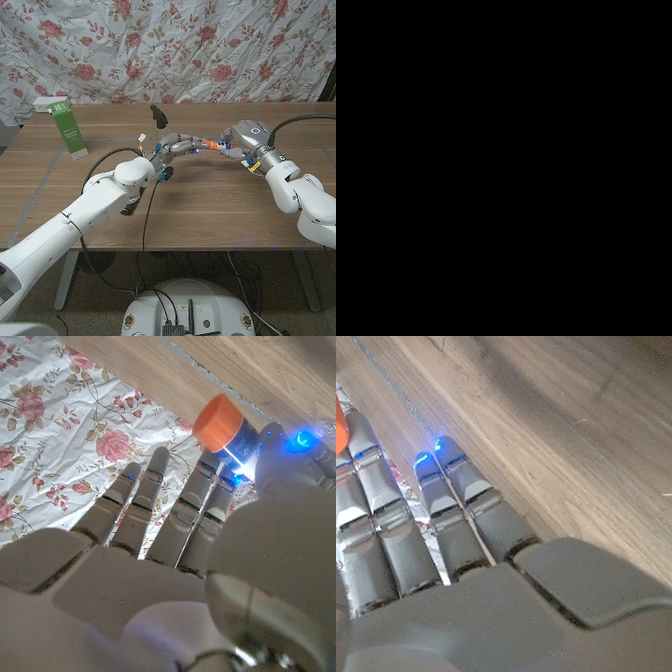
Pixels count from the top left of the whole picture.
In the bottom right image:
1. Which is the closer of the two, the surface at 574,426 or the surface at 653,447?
the surface at 653,447
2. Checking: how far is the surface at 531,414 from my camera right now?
23.1 cm
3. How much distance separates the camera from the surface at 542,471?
25.3 cm
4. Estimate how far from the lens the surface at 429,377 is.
31.8 cm
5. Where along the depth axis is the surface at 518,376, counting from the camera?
22.0 cm
